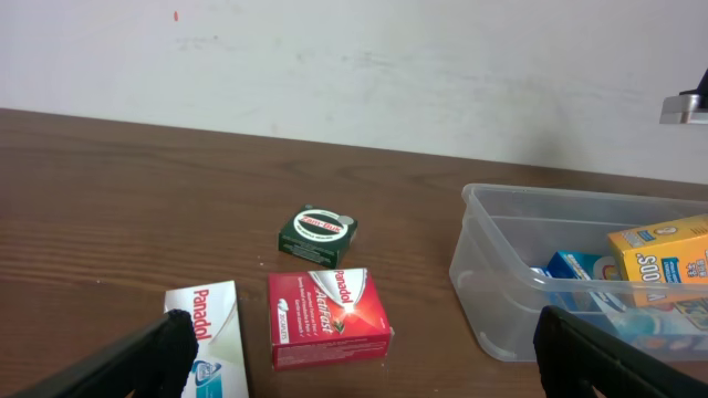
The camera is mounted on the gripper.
How far is the red box near 330,327 from where the fingertips are? I need it in cm. Roughly 17.7 cm.
which way to nudge the arm for the yellow box near 659,250, left or right Right.
Quick check: fingertips to the yellow box near 659,250, along the approach axis, how far? I need it in cm. Roughly 18.3 cm.
How far does the arm still need to advance before the fingertips are even with the green box near 315,237? I need it in cm. Roughly 23.3 cm.
how far sideways is the green box near 315,237 from the tool tip
I need it in cm. Left by 4.1 cm.
